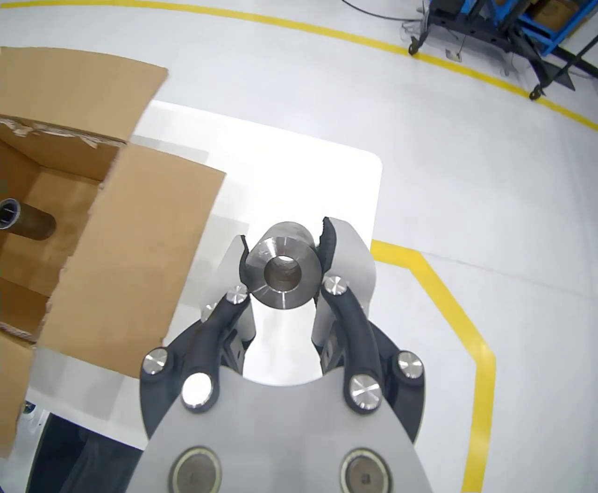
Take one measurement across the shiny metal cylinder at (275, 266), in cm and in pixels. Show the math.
Actual span ~ 3.4 cm
Opposite edges: (247, 268), (320, 263)
Apparent span = sqrt((320 - 247)**2 + (268 - 263)**2) = 73 px
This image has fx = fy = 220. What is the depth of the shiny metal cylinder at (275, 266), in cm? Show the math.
Distance from the camera = focal length * actual span / apparent span = 220 * 3.4 / 73 = 10.2 cm
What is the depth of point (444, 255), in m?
1.032
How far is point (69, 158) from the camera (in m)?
0.321
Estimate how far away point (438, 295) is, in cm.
97.1
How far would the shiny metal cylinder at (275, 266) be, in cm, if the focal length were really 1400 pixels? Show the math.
Distance from the camera = focal length * actual span / apparent span = 1400 * 3.4 / 73 = 65.2 cm
